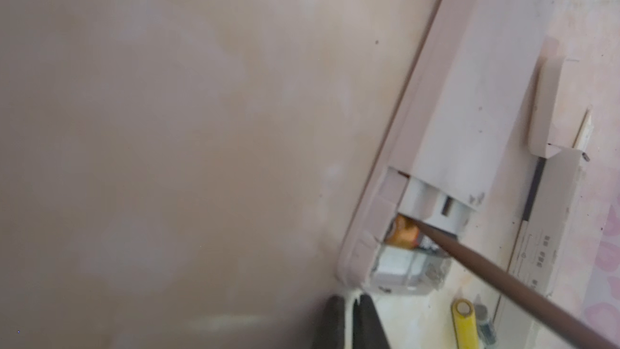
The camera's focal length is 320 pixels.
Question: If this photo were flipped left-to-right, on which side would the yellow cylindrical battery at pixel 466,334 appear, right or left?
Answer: left

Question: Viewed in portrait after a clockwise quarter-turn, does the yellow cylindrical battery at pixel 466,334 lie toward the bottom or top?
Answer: bottom

